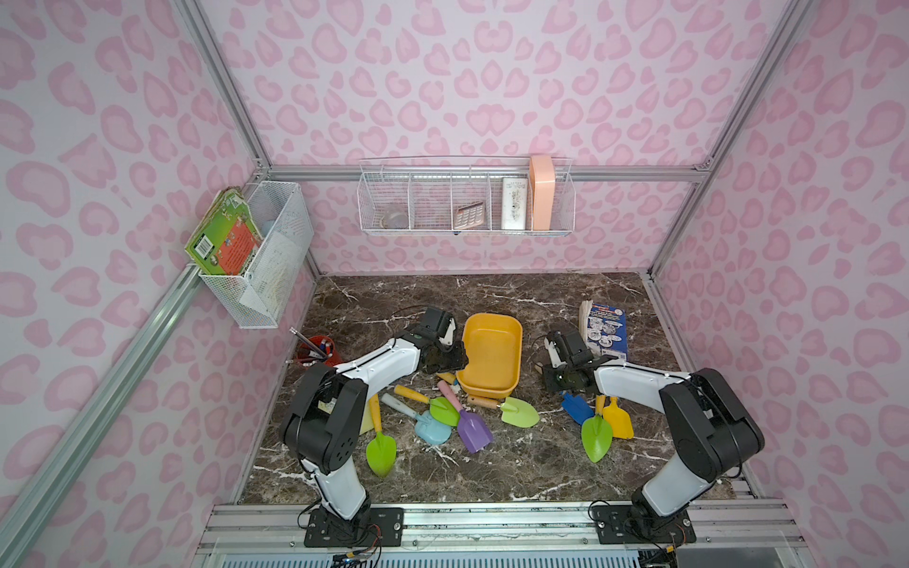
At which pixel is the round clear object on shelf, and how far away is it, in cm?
(392, 219), 94.8 cm
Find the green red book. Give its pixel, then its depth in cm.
(226, 240), 73.3 cm
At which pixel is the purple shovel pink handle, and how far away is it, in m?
(475, 433), 0.868 m
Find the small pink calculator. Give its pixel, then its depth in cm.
(472, 215), 96.3 cm
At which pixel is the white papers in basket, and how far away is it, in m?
(276, 257), 0.874 m
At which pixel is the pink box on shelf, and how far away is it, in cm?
(541, 171), 83.3 cm
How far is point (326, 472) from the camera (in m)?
0.492
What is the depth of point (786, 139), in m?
0.769
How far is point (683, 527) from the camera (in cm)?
74.0
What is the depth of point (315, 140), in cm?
92.1
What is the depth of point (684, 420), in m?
0.473
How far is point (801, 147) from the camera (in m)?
0.736
